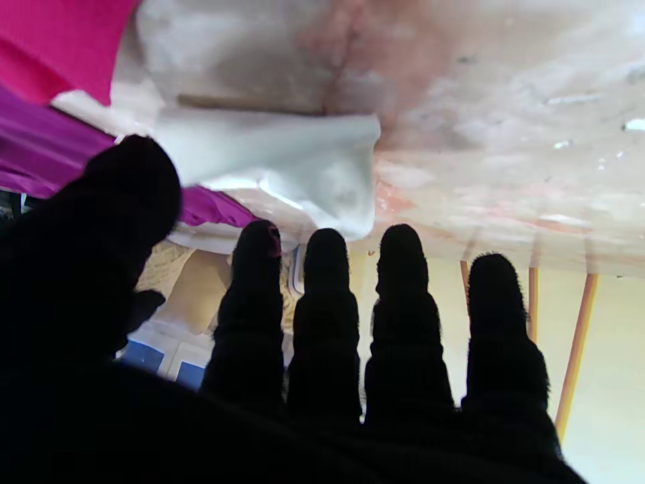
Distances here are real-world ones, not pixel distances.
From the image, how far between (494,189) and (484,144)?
0.056 m

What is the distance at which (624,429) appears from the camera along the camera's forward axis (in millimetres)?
406

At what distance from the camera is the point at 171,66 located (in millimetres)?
128

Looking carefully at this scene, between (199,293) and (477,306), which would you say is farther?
(199,293)

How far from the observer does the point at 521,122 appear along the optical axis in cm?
12.5

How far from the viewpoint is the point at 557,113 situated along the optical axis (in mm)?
117

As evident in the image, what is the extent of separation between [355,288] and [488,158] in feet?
1.805

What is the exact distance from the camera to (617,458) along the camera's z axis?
40.8cm

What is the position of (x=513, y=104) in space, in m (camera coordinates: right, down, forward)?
(0.060, -0.043, 0.116)

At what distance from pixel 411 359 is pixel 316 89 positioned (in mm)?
94

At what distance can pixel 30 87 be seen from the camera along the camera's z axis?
0.114 m

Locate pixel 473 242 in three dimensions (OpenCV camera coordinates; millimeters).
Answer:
(149, 0, 367)

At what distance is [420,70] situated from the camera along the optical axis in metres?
0.108

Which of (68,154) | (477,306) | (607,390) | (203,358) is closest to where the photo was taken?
(477,306)

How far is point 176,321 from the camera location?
86.1 cm

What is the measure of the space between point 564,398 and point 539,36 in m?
0.493

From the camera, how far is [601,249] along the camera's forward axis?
29.2cm

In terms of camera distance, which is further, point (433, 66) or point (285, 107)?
point (285, 107)

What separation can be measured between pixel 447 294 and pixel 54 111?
52.5 cm

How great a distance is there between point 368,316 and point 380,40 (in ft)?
1.967

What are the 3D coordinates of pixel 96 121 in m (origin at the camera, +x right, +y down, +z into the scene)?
(-0.125, -0.067, 0.198)

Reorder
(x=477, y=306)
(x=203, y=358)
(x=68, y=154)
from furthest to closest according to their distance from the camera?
(x=203, y=358), (x=68, y=154), (x=477, y=306)

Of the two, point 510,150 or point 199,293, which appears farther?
point 199,293
